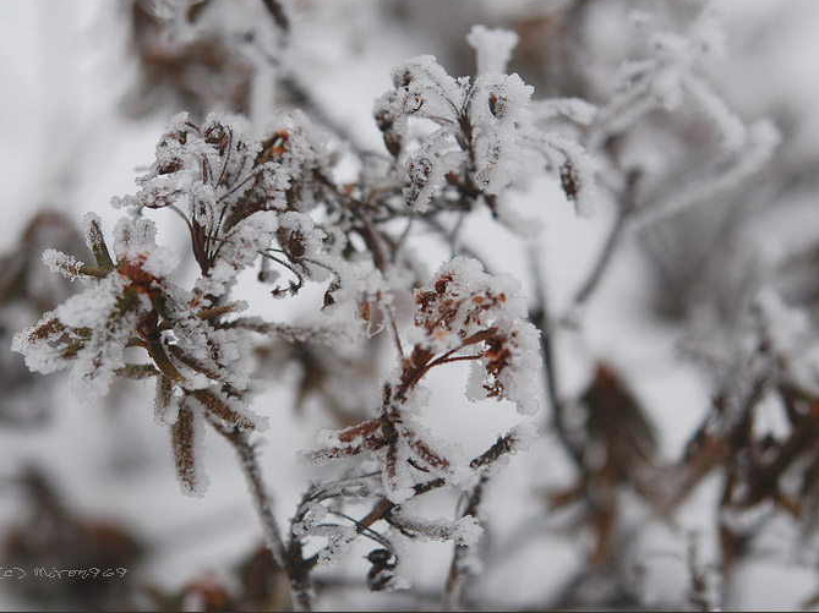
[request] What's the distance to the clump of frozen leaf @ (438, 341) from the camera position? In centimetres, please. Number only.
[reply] 19.1
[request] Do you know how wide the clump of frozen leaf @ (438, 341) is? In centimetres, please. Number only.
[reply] 3.2
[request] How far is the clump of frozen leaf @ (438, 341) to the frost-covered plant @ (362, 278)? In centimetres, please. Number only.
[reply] 2.0
